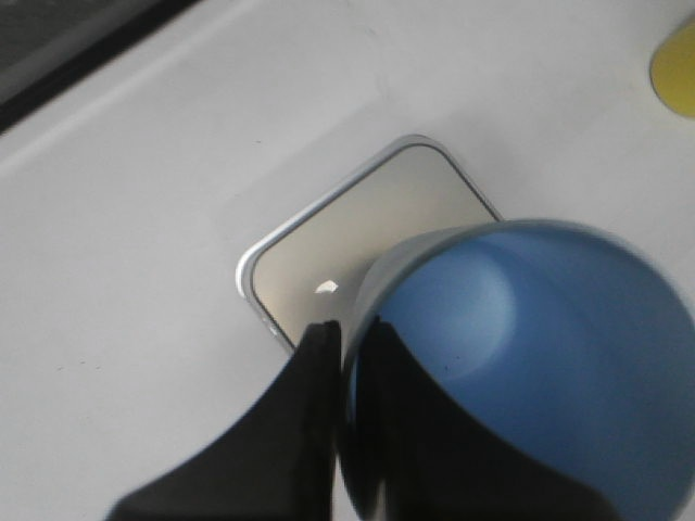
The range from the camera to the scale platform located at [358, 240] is 11.5 inches.
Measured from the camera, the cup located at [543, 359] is 6.9 inches away.
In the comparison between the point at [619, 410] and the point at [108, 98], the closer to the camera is the point at [619, 410].
